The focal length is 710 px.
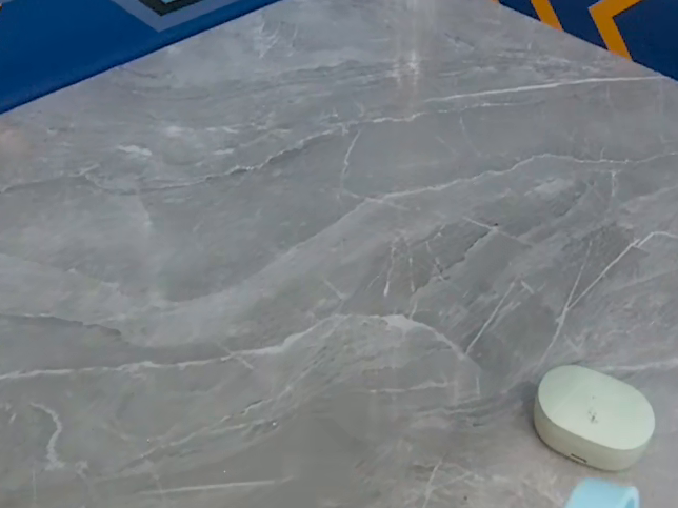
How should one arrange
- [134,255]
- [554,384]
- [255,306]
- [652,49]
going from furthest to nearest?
[652,49], [134,255], [255,306], [554,384]

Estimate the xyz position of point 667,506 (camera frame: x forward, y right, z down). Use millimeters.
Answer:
(312, 159, 115)

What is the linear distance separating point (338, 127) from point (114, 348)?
0.23m

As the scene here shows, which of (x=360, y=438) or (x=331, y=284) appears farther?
(x=331, y=284)

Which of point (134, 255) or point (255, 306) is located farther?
point (134, 255)

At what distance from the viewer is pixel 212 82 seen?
599 millimetres

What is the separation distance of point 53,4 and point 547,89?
0.38 metres

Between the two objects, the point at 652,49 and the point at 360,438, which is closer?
the point at 360,438

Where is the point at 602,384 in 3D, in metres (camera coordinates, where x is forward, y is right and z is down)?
(0.334, 0.133, 0.062)

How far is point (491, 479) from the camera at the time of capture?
0.33 metres

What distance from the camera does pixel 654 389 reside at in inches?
14.26

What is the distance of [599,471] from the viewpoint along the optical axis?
329 millimetres

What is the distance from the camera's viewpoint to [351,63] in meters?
0.62

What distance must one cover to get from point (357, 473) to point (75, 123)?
34.1 centimetres

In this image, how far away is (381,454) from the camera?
34.7 cm

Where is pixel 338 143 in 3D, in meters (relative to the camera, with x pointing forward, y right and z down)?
(0.536, 0.005, -0.074)

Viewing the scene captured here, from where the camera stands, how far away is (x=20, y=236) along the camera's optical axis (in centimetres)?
47.3

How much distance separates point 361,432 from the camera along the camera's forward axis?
356 millimetres

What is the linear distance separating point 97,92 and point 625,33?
18.88 inches

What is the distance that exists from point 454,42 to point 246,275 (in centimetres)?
32.5

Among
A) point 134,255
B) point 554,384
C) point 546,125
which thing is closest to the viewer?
point 554,384

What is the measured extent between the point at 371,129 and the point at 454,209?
0.342ft

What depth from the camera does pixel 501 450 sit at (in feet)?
1.12
